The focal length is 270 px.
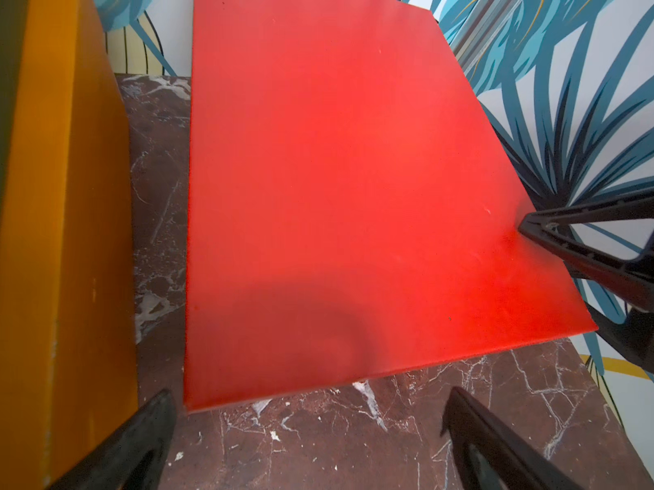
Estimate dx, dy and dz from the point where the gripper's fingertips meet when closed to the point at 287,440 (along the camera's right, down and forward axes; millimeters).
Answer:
(-24, 89, 112)

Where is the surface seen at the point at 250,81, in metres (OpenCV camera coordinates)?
(-0.051, -0.101, 0.179)

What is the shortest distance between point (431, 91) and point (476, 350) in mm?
202

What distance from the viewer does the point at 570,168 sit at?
0.361 m

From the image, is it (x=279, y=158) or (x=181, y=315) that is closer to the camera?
(x=279, y=158)

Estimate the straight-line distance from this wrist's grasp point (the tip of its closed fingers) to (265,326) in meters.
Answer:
0.037

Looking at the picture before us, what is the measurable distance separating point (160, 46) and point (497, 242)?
39.1 centimetres

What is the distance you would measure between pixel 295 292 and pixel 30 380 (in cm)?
9.8

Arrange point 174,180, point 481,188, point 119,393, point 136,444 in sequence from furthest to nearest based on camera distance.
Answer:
point 174,180, point 481,188, point 119,393, point 136,444

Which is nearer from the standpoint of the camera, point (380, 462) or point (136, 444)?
point (136, 444)

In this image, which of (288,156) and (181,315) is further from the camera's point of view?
(181,315)

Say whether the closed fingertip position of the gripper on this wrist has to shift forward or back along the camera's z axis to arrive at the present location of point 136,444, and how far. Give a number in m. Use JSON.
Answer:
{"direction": "back", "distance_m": 0.024}

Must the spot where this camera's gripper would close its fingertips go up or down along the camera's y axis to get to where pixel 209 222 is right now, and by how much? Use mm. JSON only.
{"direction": "up", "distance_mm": 60}

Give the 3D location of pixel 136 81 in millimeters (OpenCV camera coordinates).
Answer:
(-213, -172, 293)

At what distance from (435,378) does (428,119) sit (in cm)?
21.9

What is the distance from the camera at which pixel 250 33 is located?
0.649ft

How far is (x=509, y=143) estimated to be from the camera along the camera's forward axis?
0.420 metres

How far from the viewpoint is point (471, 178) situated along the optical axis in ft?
0.701

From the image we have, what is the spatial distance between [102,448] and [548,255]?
10.07 inches

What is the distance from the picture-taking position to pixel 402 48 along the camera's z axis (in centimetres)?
26.0

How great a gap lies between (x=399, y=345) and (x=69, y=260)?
15.2cm

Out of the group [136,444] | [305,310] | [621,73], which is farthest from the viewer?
[621,73]

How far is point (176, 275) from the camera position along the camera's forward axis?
0.743 ft

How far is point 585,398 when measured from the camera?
12.68 inches

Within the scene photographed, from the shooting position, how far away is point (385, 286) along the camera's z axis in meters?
0.149

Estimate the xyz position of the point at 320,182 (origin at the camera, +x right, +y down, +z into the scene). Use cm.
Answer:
(-0.5, -3.5, 16.4)

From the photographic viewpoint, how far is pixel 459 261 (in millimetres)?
174
